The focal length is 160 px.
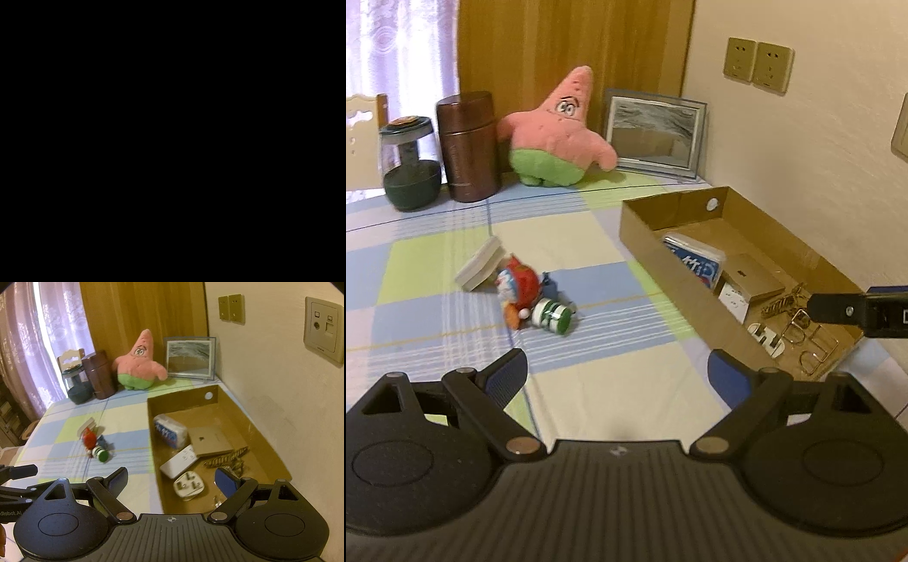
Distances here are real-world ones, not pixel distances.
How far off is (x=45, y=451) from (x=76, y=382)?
0.33 m

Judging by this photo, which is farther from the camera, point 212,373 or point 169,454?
point 212,373

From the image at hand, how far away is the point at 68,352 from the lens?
1.05m

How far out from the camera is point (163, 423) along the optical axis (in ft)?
1.16

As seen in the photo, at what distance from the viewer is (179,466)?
12.26 inches

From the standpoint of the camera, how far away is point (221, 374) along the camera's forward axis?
1.930ft

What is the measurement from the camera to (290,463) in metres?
0.27

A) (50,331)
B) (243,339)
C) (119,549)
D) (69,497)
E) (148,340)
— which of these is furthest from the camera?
(50,331)

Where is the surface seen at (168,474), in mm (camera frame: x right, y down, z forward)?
(-6, 82, 298)

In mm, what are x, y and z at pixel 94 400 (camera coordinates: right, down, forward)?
(-330, -129, 630)

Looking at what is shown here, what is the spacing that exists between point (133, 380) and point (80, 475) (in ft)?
1.26

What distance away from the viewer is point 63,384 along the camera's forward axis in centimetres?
139.1

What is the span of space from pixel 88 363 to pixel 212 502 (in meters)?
0.62

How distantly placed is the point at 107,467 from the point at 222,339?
551 millimetres

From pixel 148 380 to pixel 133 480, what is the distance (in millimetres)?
394

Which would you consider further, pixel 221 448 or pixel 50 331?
pixel 50 331

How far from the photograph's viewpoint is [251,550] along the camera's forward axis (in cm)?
3.6

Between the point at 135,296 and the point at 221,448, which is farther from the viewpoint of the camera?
the point at 135,296

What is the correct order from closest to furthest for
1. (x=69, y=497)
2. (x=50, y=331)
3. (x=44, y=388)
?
1. (x=69, y=497)
2. (x=50, y=331)
3. (x=44, y=388)

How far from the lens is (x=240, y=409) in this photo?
352 millimetres

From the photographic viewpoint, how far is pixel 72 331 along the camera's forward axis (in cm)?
109.1

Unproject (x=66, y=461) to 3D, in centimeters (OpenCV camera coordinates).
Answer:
(-30.5, 8.8, 38.8)

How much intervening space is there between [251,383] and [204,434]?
0.655 feet
